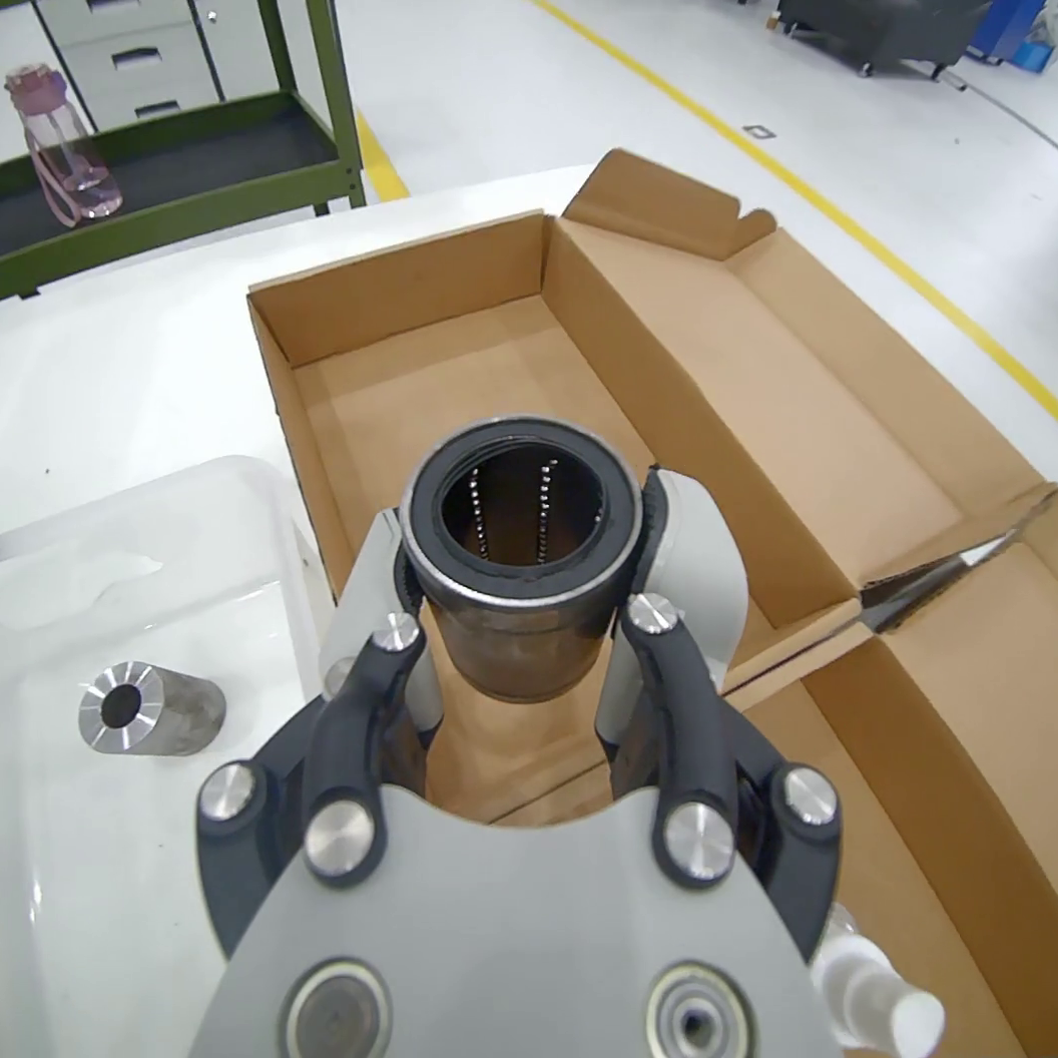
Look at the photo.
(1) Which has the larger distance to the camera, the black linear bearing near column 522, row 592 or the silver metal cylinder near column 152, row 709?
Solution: silver metal cylinder
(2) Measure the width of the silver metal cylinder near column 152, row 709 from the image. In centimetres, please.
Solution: 3.8
